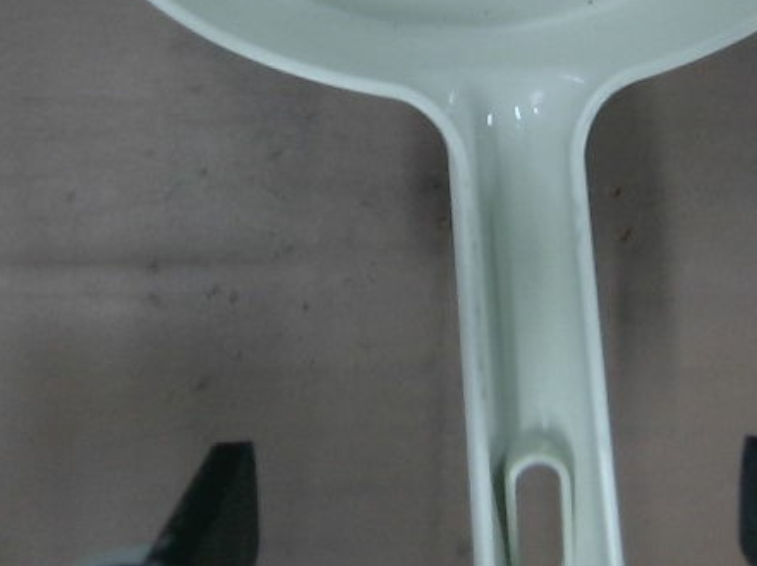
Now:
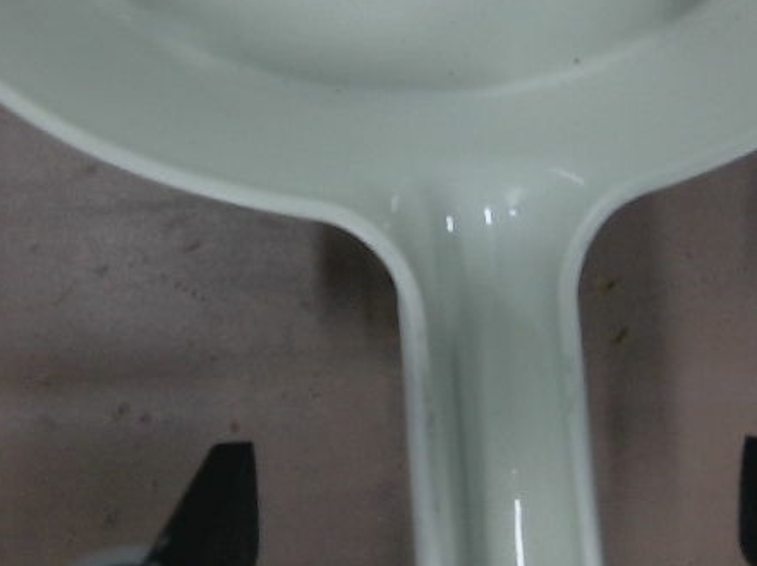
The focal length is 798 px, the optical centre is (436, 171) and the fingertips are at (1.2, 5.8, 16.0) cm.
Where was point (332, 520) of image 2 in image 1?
[383, 388]
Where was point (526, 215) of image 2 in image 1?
[545, 105]
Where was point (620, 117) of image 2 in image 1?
[622, 39]
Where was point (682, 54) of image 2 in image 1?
out of view
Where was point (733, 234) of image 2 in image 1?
[722, 150]
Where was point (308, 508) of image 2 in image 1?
[364, 377]
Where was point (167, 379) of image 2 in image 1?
[251, 265]
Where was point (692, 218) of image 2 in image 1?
[687, 137]
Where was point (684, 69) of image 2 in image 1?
[675, 4]
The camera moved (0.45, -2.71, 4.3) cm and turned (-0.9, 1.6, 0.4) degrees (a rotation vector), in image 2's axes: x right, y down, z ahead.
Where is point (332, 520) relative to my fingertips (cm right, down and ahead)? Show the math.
Same point in image 1: (383, 388)
Lens distortion: small
With the camera's turn undone = (383, 388) rotated by (0.9, -1.6, -0.4) degrees = (362, 375)
Disparity in y = 375 - 520 = -145 px
Pixels from centre = 375 - 171 = 204 px
Depth = (focal length * move down - pixels from centre * move ahead) / disparity = (798 * (-2.71) - 204 * 4.3) / (-145) = (-2162.58 - 877.2) / (-145) = -3039.78 / (-145) = 21.0 cm
Right of the camera = (x - centre x) * depth / focal length = (332 - 436) * 21.0 / 798 = -2.7 cm
Down from the camera = (y - centre y) * depth / focal length = (520 - 171) * 21.0 / 798 = 9.2 cm
Offset = (right, down, depth) - fingertips = (-2.7, 9.2, 21.0) - (1.2, 5.8, 16.0) = (-3.9, 3.4, 5.0) cm
If I closed now, would that point be between the fingertips? no
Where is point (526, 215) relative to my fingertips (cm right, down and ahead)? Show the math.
Same point in image 1: (545, 105)
Lens distortion: small
With the camera's turn undone = (545, 105) rotated by (0.9, -1.6, -0.4) degrees = (522, 92)
Disparity in y = 92 - 215 = -123 px
Pixels from centre = 92 - 171 = -79 px
Depth = (focal length * move down - pixels from centre * move ahead) / disparity = (798 * (-2.71) - (-79) * 4.3) / (-123) = (-2162.58 - (-339.7)) / (-123) = -1822.88 / (-123) = 14.8 cm
Right of the camera = (x - centre x) * depth / focal length = (526 - 436) * 14.8 / 798 = 1.7 cm
Down from the camera = (y - centre y) * depth / focal length = (215 - 171) * 14.8 / 798 = 0.8 cm
Offset = (right, down, depth) - fingertips = (1.7, 0.8, 14.8) - (1.2, 5.8, 16.0) = (0.5, -5.0, -1.2) cm
If I closed now, would that point be between the fingertips? no
